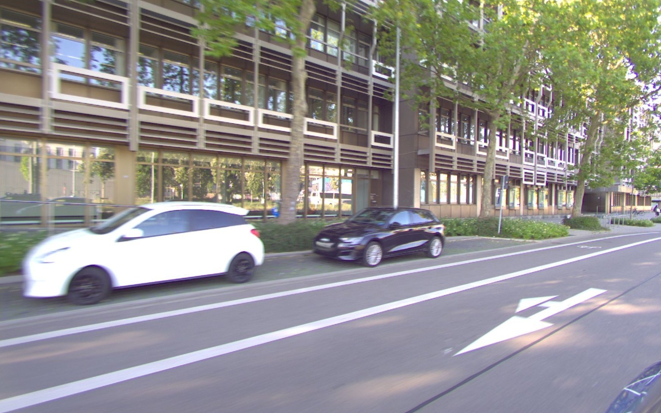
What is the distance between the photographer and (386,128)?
23895 millimetres

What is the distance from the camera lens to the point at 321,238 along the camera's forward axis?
9.43 meters

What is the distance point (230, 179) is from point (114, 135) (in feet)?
58.3

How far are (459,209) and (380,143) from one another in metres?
7.57

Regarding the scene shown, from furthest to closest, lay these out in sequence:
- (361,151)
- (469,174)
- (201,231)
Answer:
(469,174) > (361,151) > (201,231)

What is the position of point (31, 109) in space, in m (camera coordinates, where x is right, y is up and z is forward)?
(-10.01, 3.14, 12.67)

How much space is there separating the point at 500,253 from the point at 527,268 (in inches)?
108

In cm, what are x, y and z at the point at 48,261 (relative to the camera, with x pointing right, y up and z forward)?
(-398, -75, 536)

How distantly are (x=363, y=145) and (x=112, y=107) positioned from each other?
13.4 metres

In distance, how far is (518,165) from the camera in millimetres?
30047

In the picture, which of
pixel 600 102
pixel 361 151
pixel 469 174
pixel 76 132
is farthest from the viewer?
pixel 469 174

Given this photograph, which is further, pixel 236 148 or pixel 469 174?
pixel 469 174

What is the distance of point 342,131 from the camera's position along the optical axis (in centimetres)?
2177

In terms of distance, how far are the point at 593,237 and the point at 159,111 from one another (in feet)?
67.3

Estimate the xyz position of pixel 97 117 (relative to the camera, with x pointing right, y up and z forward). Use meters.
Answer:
(-8.58, 3.14, 13.90)

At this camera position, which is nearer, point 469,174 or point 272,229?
point 272,229

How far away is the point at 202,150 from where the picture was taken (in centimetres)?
1645

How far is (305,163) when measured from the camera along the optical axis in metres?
20.4

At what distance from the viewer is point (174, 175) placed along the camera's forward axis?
28.4 m

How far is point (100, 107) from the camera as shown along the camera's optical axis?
513 inches

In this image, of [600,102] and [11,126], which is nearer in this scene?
[11,126]

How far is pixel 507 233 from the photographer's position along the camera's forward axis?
17089mm

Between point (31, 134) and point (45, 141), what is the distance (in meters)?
0.48
